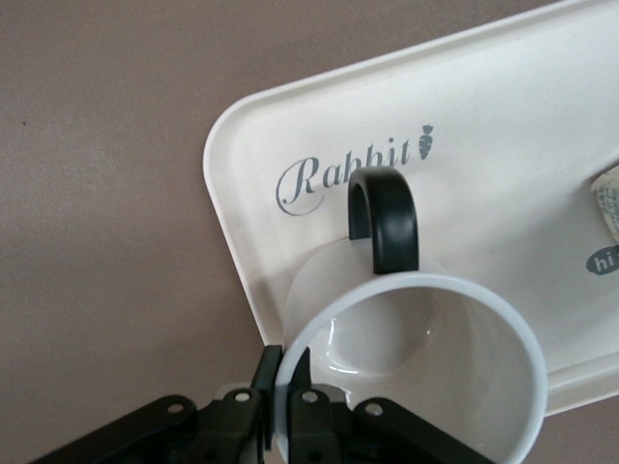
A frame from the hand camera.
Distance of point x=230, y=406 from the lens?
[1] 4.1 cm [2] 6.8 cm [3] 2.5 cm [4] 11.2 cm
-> 4
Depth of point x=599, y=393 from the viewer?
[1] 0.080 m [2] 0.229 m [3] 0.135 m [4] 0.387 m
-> 2
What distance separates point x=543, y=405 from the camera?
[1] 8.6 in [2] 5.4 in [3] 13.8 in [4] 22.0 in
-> 2
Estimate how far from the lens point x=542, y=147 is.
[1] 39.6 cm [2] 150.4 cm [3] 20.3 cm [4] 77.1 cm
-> 3
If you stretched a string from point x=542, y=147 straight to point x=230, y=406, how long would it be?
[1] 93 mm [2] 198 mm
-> 2
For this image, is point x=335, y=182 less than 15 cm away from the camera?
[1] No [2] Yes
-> 1
